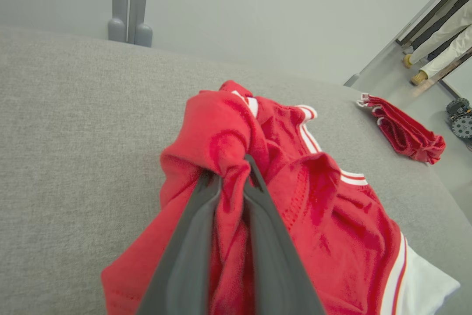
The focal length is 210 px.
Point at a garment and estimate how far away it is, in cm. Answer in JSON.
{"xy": [359, 258], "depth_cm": 21.0}
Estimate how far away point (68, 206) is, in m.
0.147
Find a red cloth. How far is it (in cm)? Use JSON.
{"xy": [415, 142], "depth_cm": 36.1}
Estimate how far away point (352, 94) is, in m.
0.481
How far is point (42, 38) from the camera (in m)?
0.236
